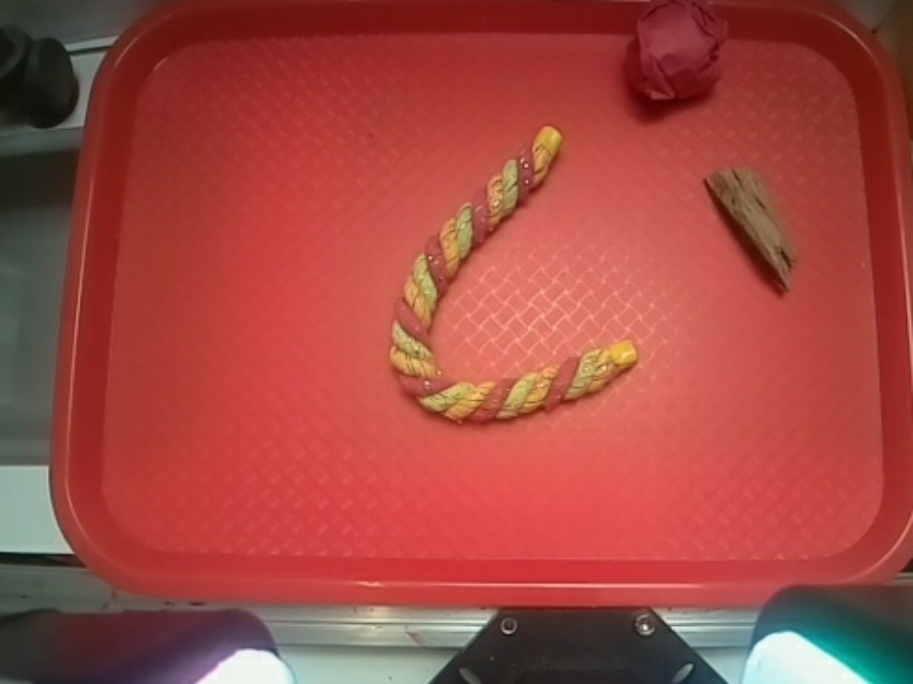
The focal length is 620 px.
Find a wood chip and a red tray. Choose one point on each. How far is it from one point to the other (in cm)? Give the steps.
Wood chip: pixel (739, 188), depth ~ 29.0 cm
Red tray: pixel (283, 140), depth ~ 30.8 cm
Offset across the image ~ 22.9 cm
Depth offset = 30.8 - 29.0 = 1.8 cm
Straight-line distance = sqrt(offset across the image**2 + depth offset**2) = sqrt(22.9**2 + 1.8**2) = 23.0 cm
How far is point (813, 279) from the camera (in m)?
0.299
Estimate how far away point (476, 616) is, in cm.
28.8
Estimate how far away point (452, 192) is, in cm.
30.4
